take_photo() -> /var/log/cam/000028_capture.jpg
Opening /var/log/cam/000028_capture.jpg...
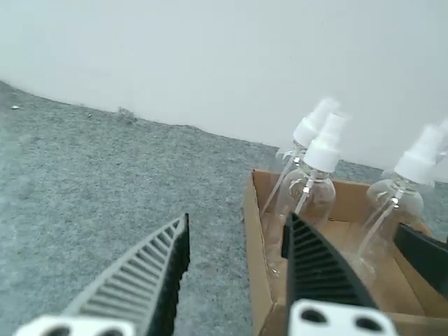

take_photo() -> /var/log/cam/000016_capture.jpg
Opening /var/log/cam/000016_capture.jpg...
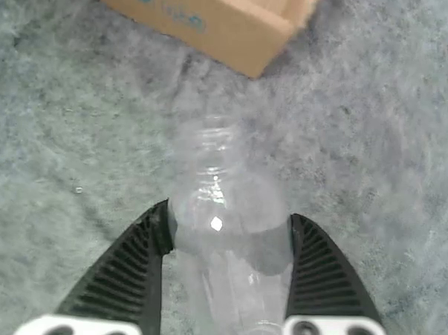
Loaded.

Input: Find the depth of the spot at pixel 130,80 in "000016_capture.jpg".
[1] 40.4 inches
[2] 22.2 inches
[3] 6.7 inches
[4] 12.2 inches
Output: [3] 6.7 inches
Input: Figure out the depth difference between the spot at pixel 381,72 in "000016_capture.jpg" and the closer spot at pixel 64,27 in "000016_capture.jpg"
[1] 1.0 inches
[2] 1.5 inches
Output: [1] 1.0 inches
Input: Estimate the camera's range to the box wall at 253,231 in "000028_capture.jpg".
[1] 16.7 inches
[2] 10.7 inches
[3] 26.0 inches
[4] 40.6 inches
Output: [2] 10.7 inches
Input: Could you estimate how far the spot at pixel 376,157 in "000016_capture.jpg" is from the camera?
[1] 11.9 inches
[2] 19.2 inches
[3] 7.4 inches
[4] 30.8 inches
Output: [3] 7.4 inches
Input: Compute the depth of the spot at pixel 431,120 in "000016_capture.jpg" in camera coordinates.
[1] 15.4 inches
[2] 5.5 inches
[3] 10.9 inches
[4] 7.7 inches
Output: [4] 7.7 inches
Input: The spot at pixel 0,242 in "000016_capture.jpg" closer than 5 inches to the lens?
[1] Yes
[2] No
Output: [2] No
